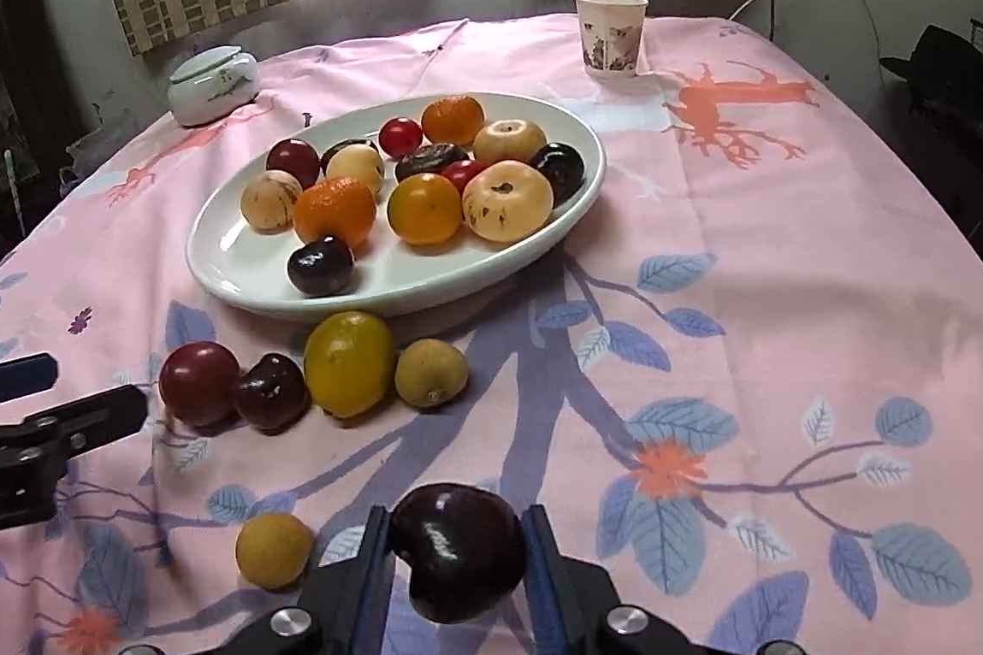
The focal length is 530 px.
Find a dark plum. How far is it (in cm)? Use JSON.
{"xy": [458, 554], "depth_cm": 10.6}
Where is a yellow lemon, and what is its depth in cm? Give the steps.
Location: (347, 362)
Edge pixels: (349, 311), (349, 419)
Size in pixels = 419 - 311 = 108 px
Actual size ≈ 4.3 cm
Depth = focal length × actual size / size in pixels = 530 × 4.3 / 108 = 21.1 cm
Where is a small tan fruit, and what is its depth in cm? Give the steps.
Location: (430, 371)
Edge pixels: (393, 385), (467, 361)
Size in pixels = √((467 - 393)² + (385 - 361)²) = 78 px
Actual size ≈ 3.0 cm
Depth = focal length × actual size / size in pixels = 530 × 3.0 / 78 = 20.4 cm
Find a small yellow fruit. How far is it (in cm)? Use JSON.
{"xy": [273, 551], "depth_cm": 16.0}
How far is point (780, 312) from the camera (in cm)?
20.6
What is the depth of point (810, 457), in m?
0.160
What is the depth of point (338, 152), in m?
0.305
